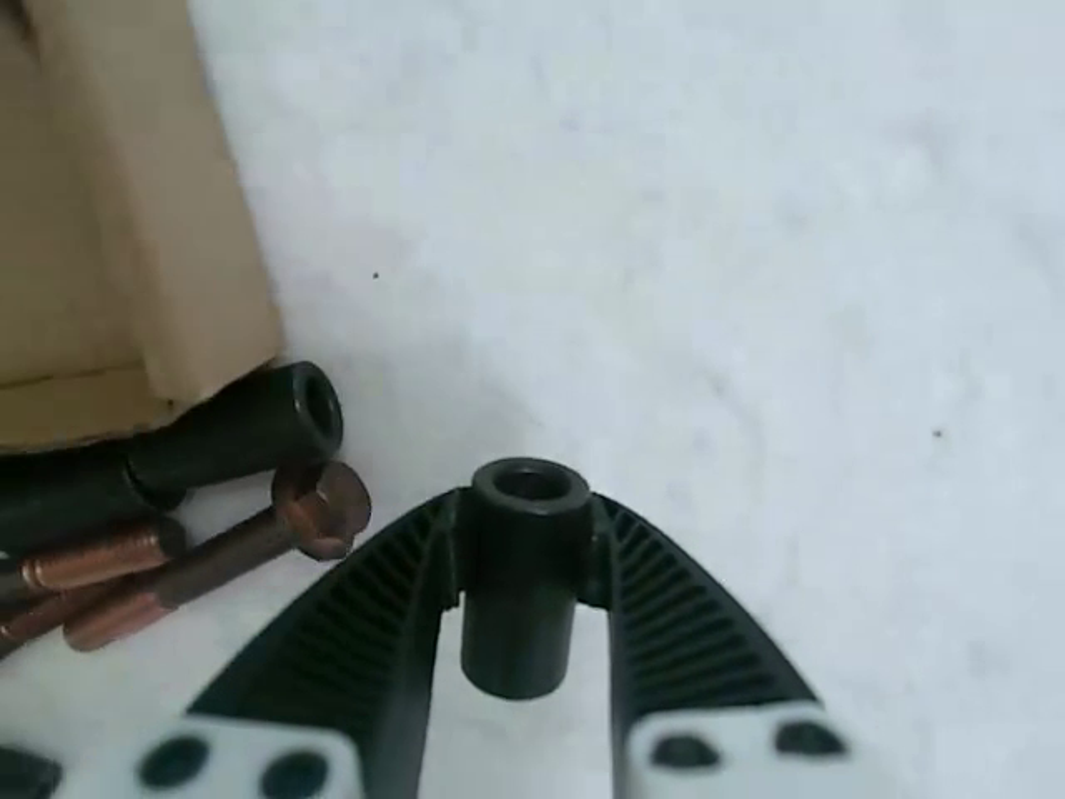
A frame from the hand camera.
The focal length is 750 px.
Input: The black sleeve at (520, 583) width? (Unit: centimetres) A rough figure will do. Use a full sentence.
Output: The estimated width of the black sleeve at (520, 583) is 2 centimetres.
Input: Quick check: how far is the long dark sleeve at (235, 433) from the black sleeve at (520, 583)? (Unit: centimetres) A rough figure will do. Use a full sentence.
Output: Going straight from the long dark sleeve at (235, 433) to the black sleeve at (520, 583) covers 6 centimetres.
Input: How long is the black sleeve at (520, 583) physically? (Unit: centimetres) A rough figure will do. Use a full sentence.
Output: At full length, the black sleeve at (520, 583) measures close to 4 centimetres.
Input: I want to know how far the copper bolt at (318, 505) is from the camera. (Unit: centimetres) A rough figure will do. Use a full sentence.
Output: The copper bolt at (318, 505) appears at a camera distance of 14 centimetres.
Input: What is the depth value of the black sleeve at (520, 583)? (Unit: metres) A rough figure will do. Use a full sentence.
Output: From the viewpoint of this photo, the black sleeve at (520, 583) is 0.12 metres away.
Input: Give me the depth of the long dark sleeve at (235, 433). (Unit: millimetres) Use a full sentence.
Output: From where the picture was taken, the long dark sleeve at (235, 433) is about 130 millimetres away.
